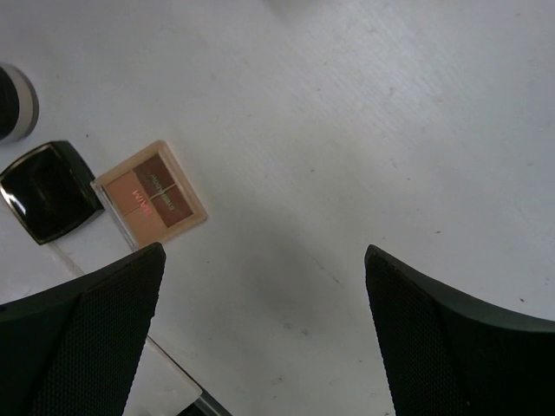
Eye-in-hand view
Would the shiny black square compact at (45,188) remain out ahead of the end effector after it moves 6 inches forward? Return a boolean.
false
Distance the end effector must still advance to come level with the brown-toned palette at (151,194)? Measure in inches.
3.7
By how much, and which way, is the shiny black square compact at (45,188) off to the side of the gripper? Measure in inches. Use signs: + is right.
-6.8
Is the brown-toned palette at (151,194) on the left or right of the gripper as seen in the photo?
left
